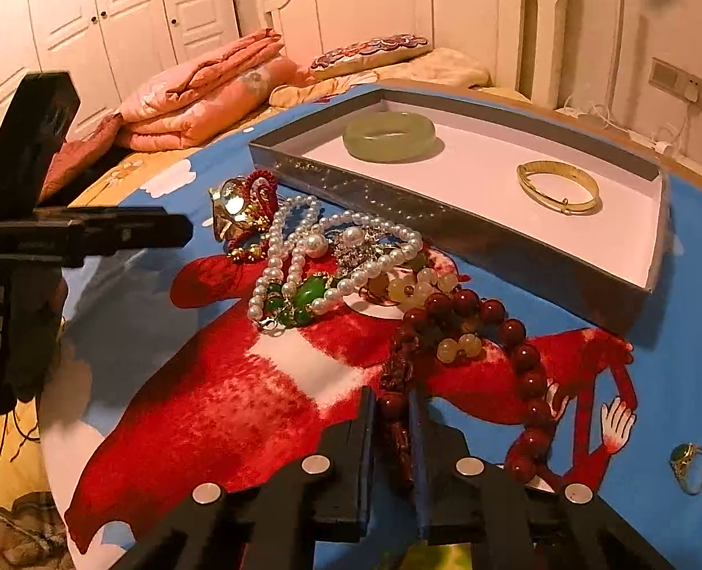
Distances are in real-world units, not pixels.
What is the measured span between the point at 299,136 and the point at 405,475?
0.940ft

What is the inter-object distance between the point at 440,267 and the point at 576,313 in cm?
7.2

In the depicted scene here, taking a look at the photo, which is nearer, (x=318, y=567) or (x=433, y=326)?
(x=318, y=567)

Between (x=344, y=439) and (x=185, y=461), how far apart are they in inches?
3.24

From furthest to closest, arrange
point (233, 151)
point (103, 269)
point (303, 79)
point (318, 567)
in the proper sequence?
point (303, 79)
point (233, 151)
point (103, 269)
point (318, 567)

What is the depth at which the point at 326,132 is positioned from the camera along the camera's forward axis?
0.316 meters

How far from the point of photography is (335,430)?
93 millimetres

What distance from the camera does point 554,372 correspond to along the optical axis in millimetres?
124

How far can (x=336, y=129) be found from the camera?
32.0cm

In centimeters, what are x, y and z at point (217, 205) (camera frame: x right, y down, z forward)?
(-8.6, -5.2, 20.8)

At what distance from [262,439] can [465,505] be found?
0.288 ft

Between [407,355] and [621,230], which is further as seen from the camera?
[621,230]

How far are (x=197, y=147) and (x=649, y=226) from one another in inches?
43.19

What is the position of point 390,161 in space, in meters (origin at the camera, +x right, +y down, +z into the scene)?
(0.029, -0.098, 0.265)

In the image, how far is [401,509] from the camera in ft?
0.327

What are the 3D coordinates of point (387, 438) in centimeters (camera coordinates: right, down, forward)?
(1.2, 5.3, 11.3)

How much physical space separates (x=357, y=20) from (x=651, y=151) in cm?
131.2

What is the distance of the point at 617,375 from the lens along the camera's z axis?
0.115 metres

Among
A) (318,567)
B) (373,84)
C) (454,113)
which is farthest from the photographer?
(373,84)

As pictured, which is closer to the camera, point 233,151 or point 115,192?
point 233,151

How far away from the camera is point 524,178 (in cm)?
21.4

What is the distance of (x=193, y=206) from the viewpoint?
0.901ft

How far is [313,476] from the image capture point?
2.77 inches
